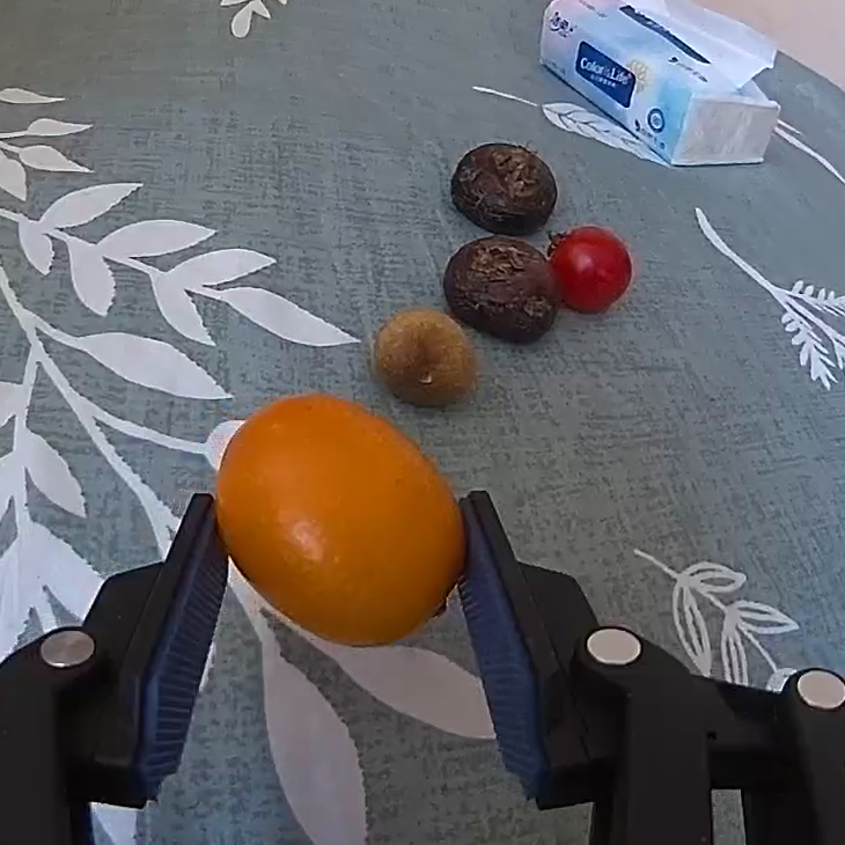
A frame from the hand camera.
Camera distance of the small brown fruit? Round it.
7 inches
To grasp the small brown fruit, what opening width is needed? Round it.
1 inch
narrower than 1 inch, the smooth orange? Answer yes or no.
No
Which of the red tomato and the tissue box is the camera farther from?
The tissue box
